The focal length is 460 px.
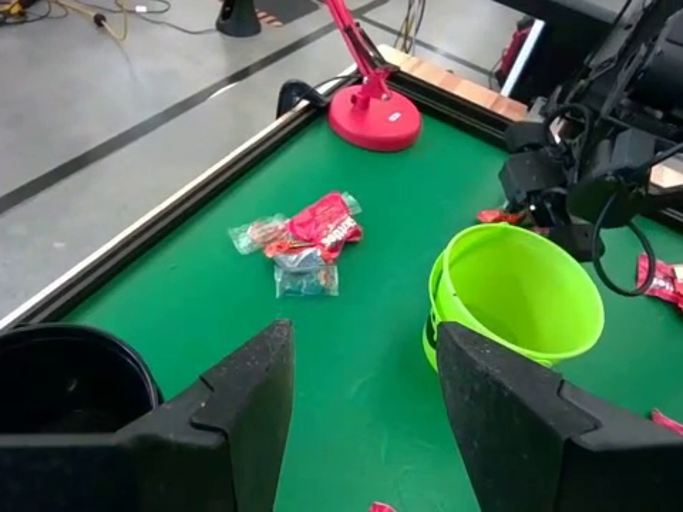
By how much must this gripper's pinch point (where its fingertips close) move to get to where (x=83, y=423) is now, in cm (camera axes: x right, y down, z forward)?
(-21.9, 11.7, 25.8)

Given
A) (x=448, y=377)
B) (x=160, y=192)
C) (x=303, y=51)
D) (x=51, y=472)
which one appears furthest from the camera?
(x=303, y=51)

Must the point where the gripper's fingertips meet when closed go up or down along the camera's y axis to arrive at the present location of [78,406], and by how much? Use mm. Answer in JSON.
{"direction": "down", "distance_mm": 102}

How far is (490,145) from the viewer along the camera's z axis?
759 mm

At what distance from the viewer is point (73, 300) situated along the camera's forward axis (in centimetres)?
44.0

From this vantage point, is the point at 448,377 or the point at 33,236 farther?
the point at 33,236

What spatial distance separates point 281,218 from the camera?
561mm

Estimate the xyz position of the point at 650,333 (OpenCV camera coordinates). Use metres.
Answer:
(0.371, 0.093, 0.560)

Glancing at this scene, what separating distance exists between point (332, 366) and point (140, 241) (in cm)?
25.0

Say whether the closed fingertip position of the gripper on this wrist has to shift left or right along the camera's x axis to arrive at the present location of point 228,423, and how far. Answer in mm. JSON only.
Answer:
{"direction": "left", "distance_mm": 21}

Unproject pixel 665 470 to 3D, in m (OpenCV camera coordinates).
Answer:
(0.031, 0.021, 0.045)

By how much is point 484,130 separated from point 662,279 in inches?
13.41

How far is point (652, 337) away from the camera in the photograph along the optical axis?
55.5 cm

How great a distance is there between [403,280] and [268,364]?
46.8 centimetres

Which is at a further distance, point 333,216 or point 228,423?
point 333,216

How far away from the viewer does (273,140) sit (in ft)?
2.137

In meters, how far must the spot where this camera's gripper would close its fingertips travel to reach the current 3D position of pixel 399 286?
0.430

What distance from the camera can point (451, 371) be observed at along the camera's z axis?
9.7 centimetres

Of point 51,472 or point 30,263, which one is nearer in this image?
point 51,472

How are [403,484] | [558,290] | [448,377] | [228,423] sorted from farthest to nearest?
1. [558,290]
2. [403,484]
3. [448,377]
4. [228,423]

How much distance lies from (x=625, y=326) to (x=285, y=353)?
59.0cm

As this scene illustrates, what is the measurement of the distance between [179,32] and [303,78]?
0.779 m

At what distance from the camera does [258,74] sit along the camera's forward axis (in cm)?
238.4

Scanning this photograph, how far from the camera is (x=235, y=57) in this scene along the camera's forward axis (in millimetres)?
2466

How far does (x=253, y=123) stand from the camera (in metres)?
2.098

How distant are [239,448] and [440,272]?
1.230 feet

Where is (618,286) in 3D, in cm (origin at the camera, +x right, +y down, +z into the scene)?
(35.7, 4.0, 60.4)
